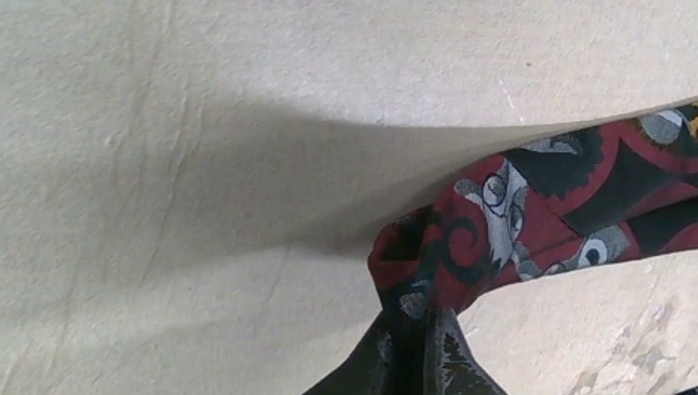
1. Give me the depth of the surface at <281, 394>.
0.19 meters
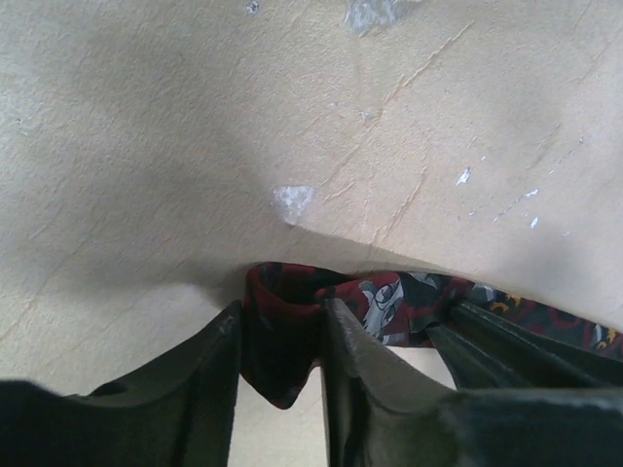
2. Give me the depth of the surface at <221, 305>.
0.16 meters
